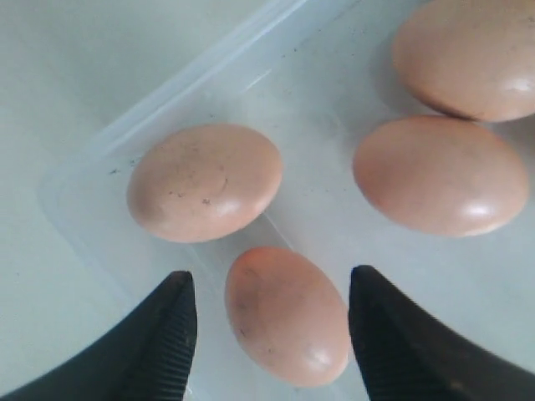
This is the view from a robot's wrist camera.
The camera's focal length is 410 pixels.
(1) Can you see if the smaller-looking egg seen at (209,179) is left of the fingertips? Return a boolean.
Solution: true
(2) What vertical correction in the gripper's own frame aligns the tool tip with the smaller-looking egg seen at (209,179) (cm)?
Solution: up by 2.7
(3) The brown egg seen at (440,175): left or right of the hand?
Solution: right
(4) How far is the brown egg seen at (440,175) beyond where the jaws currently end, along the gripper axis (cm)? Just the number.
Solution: 2.6
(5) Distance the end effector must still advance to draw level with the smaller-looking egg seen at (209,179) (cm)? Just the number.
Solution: 2.8
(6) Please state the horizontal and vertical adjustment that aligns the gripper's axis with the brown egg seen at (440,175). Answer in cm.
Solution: right by 5.5, then up by 2.9
